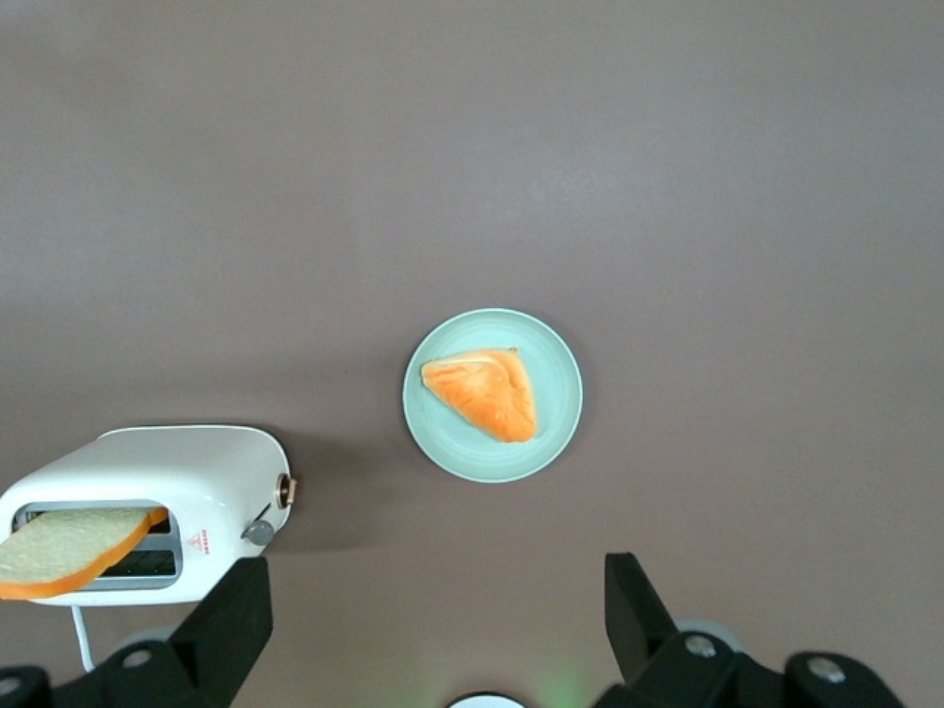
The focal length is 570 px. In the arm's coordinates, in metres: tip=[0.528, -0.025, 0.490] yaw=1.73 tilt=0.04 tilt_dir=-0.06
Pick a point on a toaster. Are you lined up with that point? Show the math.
Toaster: at (221, 480)
Where the gripper would land: (475, 332)
Error right in the image ~ -0.236 m
Error up in the image ~ -0.118 m
Image right, in the arm's axes = (cos(yaw), sin(yaw)) = (cos(1.73), sin(1.73)) = (-0.159, 0.987)
Image up, in the arm's axes = (-sin(yaw), cos(yaw)) = (-0.987, -0.159)
Move = error right * image right + error up * image up = -0.236 * (-0.159, 0.987) + (-0.118) * (-0.987, -0.159) = (0.154, -0.214) m
Goal = tip + move = (0.528, -0.025) + (0.154, -0.214) = (0.682, -0.239) m
Distance to move = sqrt(0.154**2 + (-0.214)**2) = 0.264 m
Lined up (within 0.02 m)? 0.264 >= 0.02, so no
